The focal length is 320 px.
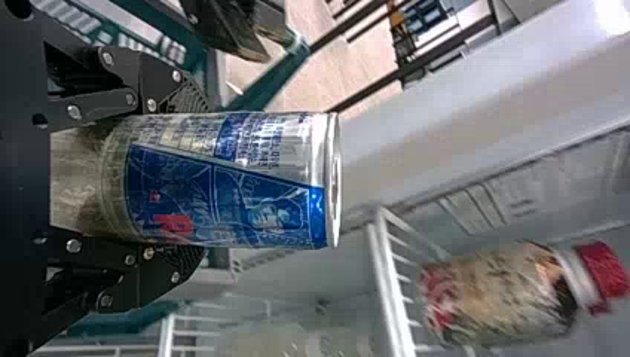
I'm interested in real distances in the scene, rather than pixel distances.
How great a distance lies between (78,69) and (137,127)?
0.026m

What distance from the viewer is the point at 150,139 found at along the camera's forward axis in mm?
114

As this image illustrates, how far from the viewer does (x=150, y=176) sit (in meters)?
0.109

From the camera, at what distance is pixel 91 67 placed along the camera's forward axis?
109mm

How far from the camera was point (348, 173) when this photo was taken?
242 millimetres

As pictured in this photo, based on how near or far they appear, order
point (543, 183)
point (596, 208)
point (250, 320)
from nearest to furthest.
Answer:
1. point (543, 183)
2. point (596, 208)
3. point (250, 320)

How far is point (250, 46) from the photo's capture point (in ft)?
0.698

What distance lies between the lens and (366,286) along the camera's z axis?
0.538 m

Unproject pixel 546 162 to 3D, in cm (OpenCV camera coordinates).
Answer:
(17.7, -1.1, 25.1)

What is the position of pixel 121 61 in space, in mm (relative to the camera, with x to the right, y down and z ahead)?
(-72, -42, 117)

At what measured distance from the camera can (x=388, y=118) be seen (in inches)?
8.96

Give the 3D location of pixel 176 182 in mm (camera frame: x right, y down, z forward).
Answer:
(-48, 2, 108)

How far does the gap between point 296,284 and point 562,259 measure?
34.4 cm

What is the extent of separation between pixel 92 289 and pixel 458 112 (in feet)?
0.677

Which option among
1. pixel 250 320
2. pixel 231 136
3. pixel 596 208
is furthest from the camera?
pixel 250 320

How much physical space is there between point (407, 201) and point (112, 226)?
0.225 meters

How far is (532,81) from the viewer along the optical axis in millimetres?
186

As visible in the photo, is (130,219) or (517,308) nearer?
(130,219)

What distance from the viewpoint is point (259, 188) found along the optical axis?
0.337 feet

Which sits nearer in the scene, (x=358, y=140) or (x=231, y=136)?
(x=231, y=136)

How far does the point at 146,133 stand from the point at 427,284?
22.1 centimetres

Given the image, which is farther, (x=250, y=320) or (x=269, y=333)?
(x=250, y=320)

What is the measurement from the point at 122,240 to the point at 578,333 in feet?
1.791
